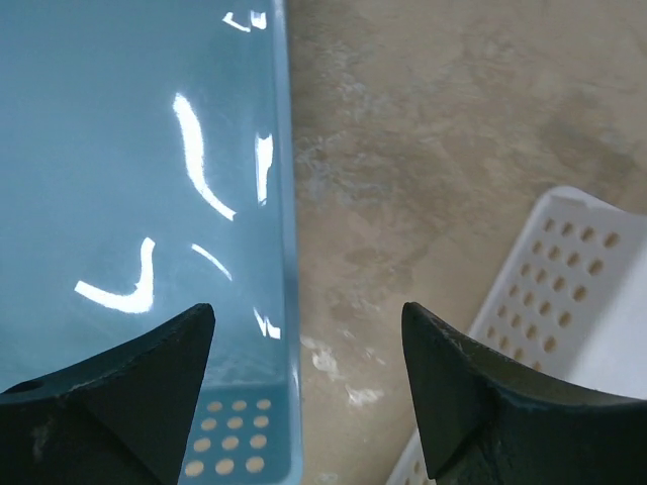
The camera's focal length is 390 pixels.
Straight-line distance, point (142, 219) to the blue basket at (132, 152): 4.0 cm.
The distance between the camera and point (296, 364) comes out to 25.4 cm.
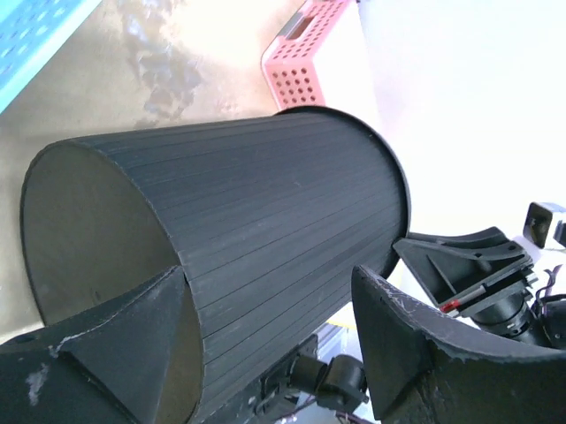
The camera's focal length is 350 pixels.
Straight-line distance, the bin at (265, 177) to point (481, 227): 65.8 cm.
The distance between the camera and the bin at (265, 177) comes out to 22.9 cm.
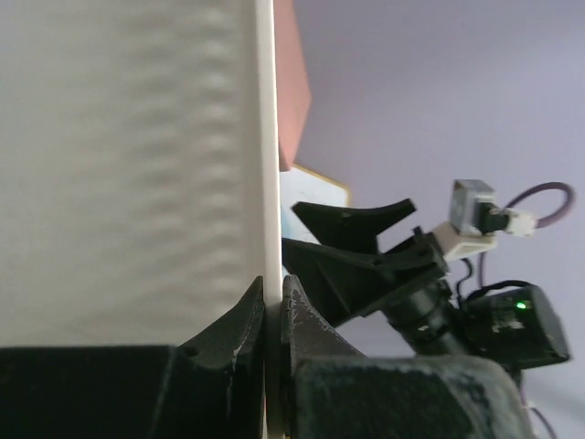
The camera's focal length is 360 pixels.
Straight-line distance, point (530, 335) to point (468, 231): 9.0 cm.
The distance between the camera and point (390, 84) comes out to 71.1 cm.
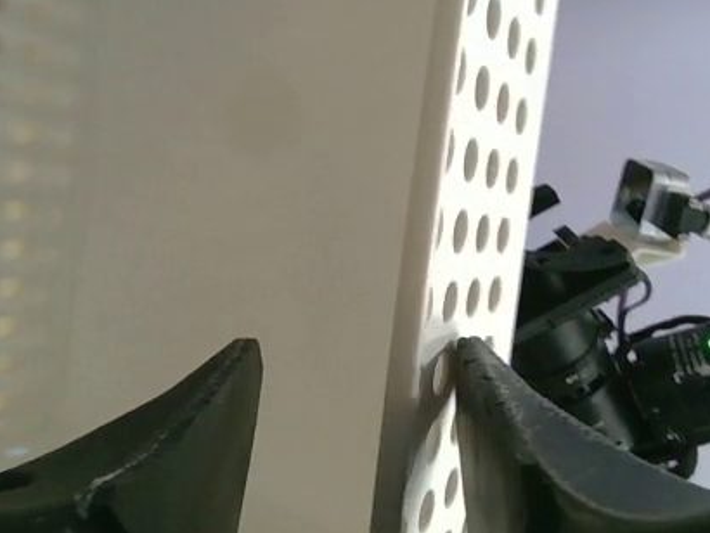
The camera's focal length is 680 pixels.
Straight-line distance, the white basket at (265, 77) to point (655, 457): 32.5 cm.
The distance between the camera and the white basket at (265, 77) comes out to 21.5 cm.
